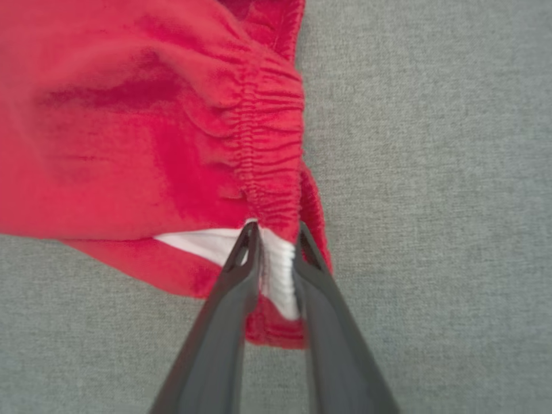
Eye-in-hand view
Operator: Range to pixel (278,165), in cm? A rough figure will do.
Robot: around 10 centimetres
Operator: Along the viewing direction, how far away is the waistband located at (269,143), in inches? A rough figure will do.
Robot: around 4 inches
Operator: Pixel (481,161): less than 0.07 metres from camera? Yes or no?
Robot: no
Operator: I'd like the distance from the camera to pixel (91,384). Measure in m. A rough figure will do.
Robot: around 0.13 metres
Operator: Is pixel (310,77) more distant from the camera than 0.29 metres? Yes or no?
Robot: no
